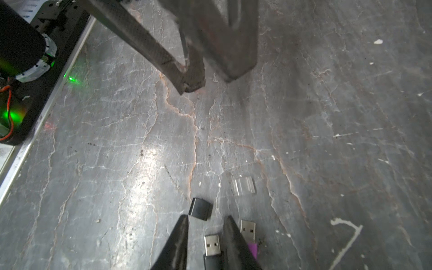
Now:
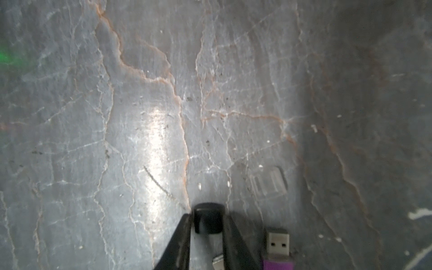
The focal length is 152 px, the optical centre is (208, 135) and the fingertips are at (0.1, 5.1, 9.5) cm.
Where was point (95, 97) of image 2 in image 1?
[144, 117]
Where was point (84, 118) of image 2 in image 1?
[133, 128]
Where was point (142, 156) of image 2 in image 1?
[165, 157]
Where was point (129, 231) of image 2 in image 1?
[141, 211]
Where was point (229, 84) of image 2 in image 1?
[227, 125]
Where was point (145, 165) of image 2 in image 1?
[165, 164]
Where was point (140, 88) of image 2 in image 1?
[174, 117]
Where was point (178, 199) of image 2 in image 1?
[183, 191]
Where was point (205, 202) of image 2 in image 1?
[201, 195]
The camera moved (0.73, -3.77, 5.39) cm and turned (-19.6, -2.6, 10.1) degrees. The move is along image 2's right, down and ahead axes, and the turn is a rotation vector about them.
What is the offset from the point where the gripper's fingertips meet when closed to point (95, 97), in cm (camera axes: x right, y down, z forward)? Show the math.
Same point in image 1: (144, 117)
Lens distortion: small
With the camera's turn undone = (144, 117) rotated by (19.6, 2.6, -10.1) degrees = (139, 73)
Parallax in x = 139 − 95 = 44 px
Pixels from centre = 139 − 208 = -69 px
Depth = (focal length × move right − pixels from centre × move ahead) / parallax = (152 × 0.73 − (-69) × 5.39) / 44 = (110.96 − (-371.91)) / 44 = 482.87 / 44 = 11.0 cm
Right of the camera ≈ -8.2 cm
Down from the camera ≈ -2.5 cm
Offset = (right, down, depth) − fingertips = (-8.2, -2.5, 11.0) − (0.1, 5.1, 9.5) = (-8.3, -7.6, 1.5) cm
Between the fingers? no
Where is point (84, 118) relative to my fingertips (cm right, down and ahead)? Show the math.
Same point in image 1: (133, 128)
Lens distortion: small
With the camera's turn undone = (133, 128) rotated by (19.6, 2.6, -10.1) degrees = (132, 88)
Parallax in x = 132 − 84 = 48 px
Pixels from centre = 132 − 208 = -76 px
Depth = (focal length × move right − pixels from centre × move ahead) / parallax = (152 × 0.73 − (-76) × 5.39) / 48 = (110.96 − (-409.64)) / 48 = 520.6 / 48 = 10.8 cm
Right of the camera = (x − centre x) × depth / focal length = (84 − 208) × 10.8 / 152 = -8.8 cm
Down from the camera = (y − centre y) × depth / focal length = (118 − 135) × 10.8 / 152 = -1.2 cm
Offset = (right, down, depth) − fingertips = (-8.8, -1.2, 10.8) − (0.1, 5.1, 9.5) = (-8.9, -6.3, 1.3) cm
Between the fingers? no
